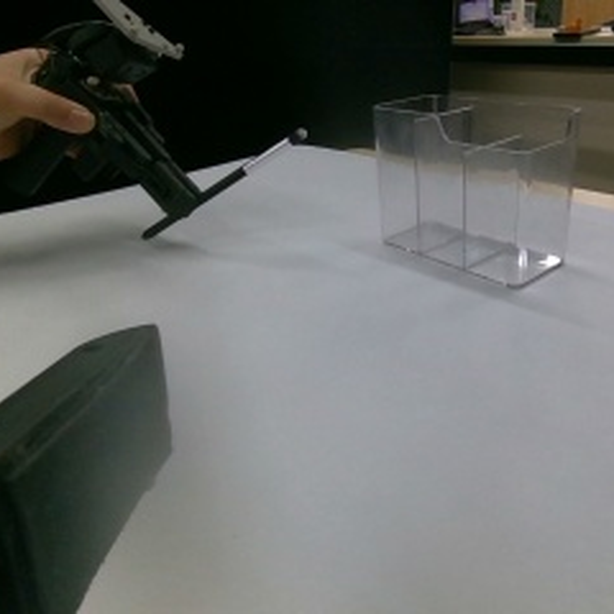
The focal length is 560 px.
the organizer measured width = 12.9 centimetres
